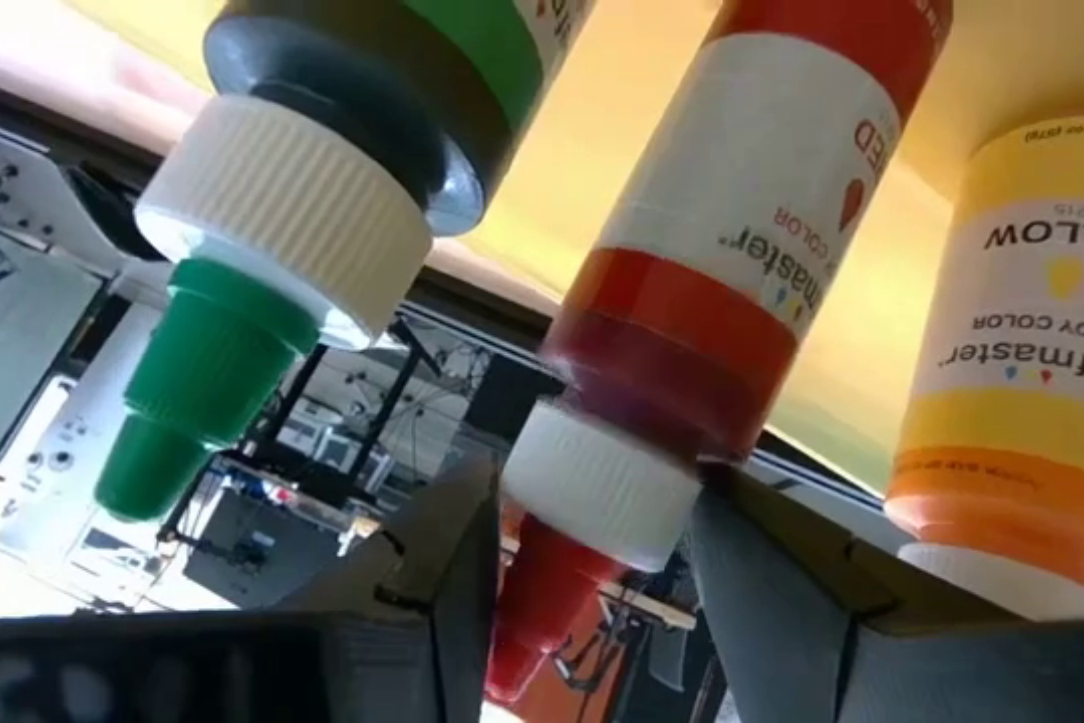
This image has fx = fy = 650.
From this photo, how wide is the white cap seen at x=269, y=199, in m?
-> 0.015 meters.
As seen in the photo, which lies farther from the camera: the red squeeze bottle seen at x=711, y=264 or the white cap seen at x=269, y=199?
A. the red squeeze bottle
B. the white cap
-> A.
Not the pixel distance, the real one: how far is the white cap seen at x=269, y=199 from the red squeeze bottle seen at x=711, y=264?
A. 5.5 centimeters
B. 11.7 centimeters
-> A.
